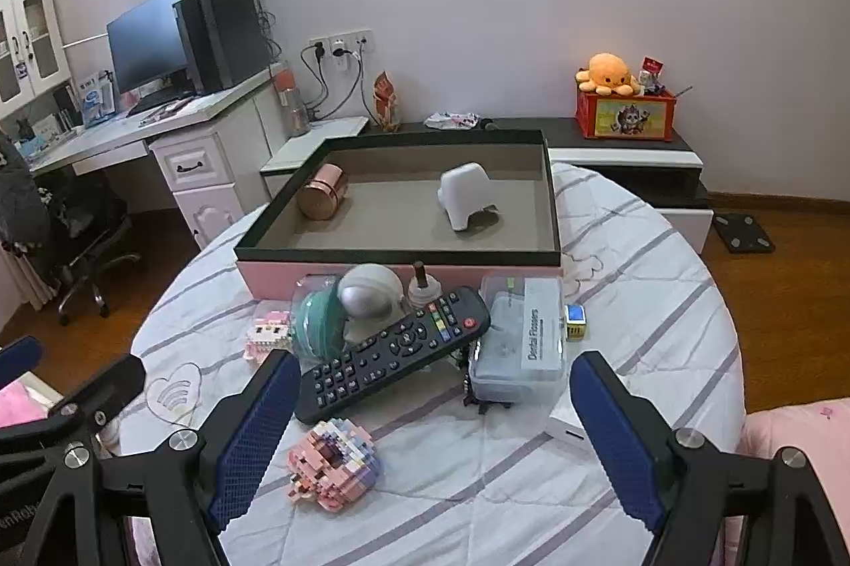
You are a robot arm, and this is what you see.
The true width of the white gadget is 2.1 inches.
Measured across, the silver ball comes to 1.8 inches.
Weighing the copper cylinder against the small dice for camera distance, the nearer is the small dice.
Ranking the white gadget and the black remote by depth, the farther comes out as the white gadget.
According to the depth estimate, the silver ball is 11.2 inches from the camera.
